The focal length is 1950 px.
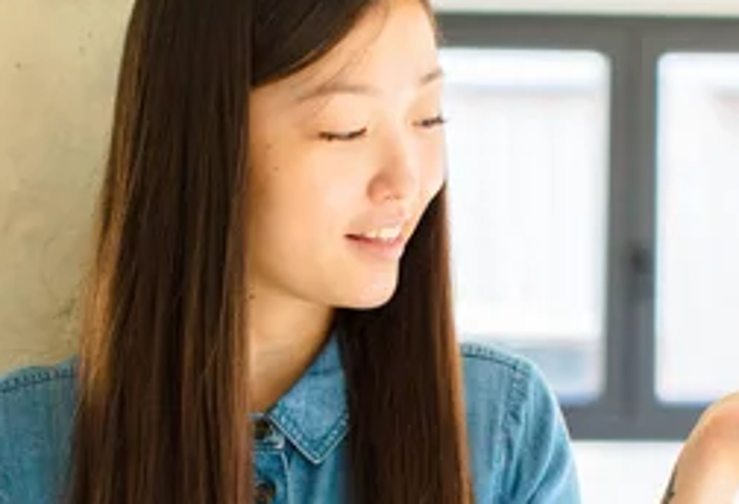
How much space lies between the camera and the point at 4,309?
58.9 inches

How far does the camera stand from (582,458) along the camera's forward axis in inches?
215

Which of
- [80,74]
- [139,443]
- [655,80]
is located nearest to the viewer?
[139,443]

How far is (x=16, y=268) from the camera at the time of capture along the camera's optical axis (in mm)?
1495

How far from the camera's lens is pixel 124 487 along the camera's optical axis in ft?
3.97

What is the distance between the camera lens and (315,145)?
1177 millimetres

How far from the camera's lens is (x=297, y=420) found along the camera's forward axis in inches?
50.2

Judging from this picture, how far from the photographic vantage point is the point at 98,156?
4.92 feet

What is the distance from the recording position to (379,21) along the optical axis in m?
1.18

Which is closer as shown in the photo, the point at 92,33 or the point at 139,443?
the point at 139,443

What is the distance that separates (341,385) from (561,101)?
4205 mm

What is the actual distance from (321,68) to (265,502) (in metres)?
0.29

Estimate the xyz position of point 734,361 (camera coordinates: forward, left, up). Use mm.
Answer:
(5476, -1029, -310)

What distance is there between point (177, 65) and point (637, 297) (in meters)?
4.29

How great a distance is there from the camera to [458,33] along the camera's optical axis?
5367 millimetres

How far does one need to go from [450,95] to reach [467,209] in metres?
0.32

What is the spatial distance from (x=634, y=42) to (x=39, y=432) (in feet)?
14.0

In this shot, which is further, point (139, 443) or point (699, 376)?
point (699, 376)

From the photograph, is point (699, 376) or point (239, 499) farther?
point (699, 376)

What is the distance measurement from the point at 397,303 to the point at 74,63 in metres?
0.37

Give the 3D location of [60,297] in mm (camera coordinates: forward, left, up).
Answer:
(1495, 237, -35)

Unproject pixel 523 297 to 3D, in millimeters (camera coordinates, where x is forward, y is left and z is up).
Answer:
(5474, -432, -128)

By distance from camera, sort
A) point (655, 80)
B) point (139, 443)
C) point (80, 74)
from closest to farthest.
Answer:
point (139, 443), point (80, 74), point (655, 80)
